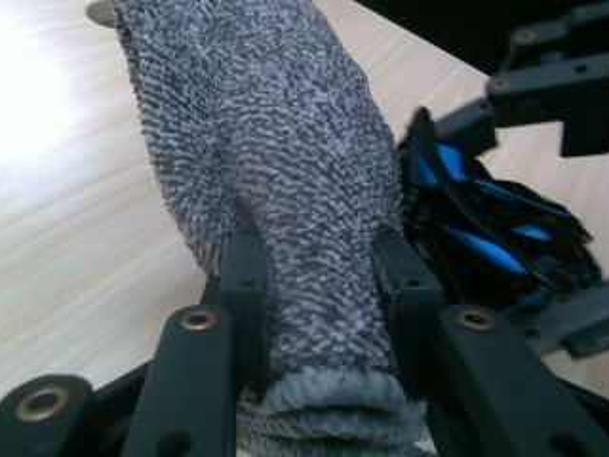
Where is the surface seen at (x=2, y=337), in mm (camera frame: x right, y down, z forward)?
(-122, 44, 158)

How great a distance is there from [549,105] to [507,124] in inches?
0.57

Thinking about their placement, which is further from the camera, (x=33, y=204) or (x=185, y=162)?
(x=33, y=204)

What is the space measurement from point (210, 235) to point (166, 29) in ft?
0.18

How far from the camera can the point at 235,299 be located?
7.6cm

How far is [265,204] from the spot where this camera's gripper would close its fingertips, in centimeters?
2.4

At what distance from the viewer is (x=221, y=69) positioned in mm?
110

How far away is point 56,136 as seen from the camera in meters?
0.23

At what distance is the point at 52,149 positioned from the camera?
22.3 cm

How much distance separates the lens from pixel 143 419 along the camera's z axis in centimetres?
4.9

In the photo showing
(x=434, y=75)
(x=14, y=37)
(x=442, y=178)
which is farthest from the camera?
(x=434, y=75)

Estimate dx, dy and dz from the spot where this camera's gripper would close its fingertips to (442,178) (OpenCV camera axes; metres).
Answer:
(0.040, -0.023, 0.013)

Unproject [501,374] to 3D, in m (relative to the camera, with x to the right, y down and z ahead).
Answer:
(0.028, 0.021, 0.060)

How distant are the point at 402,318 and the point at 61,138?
0.23 metres

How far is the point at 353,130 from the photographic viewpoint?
0.11 meters

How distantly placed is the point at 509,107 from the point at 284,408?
138 mm

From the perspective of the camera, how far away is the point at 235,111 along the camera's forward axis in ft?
0.34

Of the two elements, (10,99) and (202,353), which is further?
(10,99)

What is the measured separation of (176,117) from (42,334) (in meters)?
0.12

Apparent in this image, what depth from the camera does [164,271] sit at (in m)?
0.20

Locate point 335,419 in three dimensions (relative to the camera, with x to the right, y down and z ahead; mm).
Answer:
(6, 36, 78)

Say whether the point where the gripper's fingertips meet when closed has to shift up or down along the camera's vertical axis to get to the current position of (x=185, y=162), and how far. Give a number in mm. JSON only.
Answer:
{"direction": "up", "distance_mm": 24}

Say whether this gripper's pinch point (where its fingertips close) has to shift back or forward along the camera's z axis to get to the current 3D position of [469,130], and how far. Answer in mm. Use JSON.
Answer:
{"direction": "forward", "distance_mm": 39}

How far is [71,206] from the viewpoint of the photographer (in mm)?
204

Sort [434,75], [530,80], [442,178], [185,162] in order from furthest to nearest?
1. [434,75]
2. [530,80]
3. [442,178]
4. [185,162]

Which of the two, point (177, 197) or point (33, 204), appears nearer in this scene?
point (177, 197)

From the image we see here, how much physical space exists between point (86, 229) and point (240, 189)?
0.14 metres
